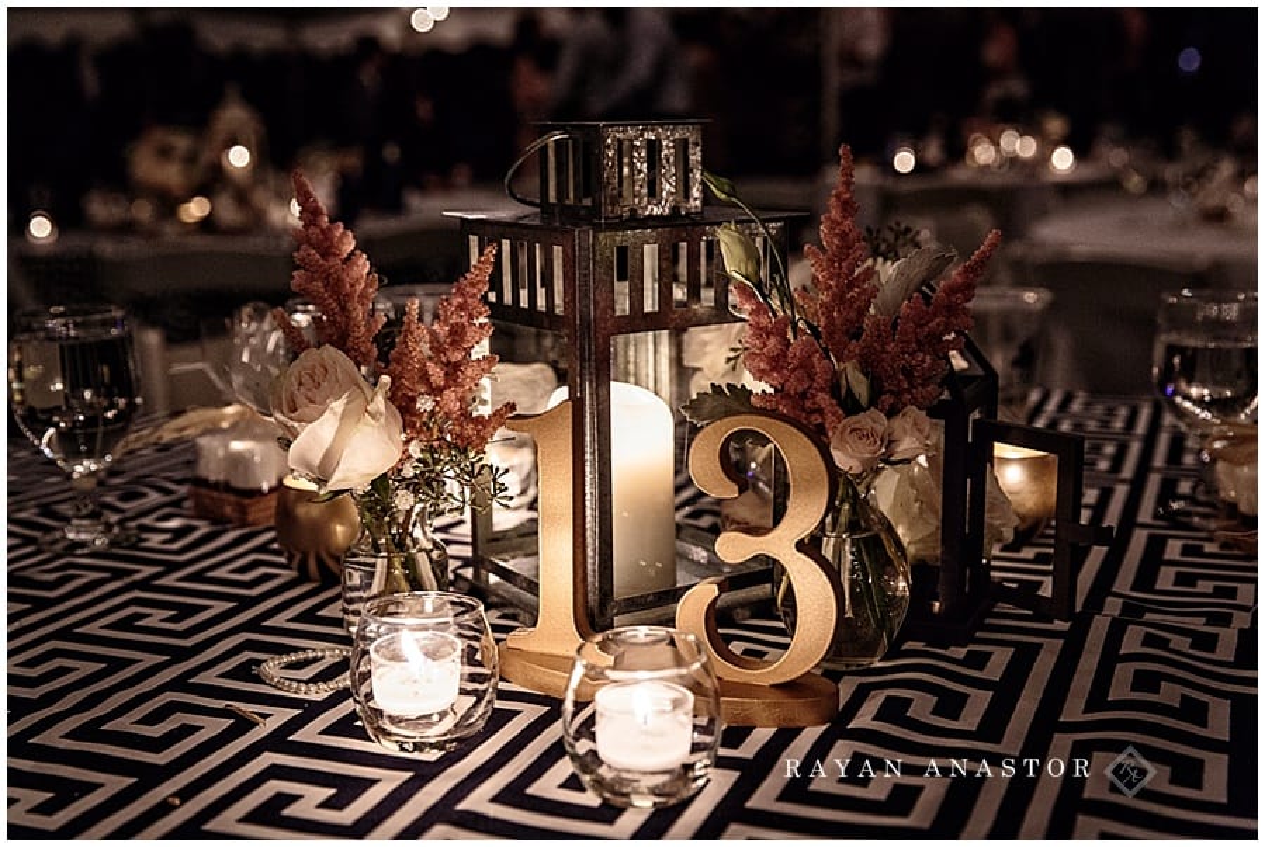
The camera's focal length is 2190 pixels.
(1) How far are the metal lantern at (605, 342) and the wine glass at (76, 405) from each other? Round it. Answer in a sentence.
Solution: The distance from the metal lantern at (605, 342) to the wine glass at (76, 405) is 0.4 metres.
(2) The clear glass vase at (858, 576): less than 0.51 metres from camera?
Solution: No
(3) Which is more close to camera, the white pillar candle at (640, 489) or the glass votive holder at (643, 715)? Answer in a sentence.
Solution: In the depth comparison of the white pillar candle at (640, 489) and the glass votive holder at (643, 715), the closer one is the glass votive holder.
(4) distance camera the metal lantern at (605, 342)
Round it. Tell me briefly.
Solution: The depth of the metal lantern at (605, 342) is 1.2 metres.
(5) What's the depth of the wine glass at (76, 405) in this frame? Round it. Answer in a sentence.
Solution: The wine glass at (76, 405) appears at a camera distance of 1.4 metres.
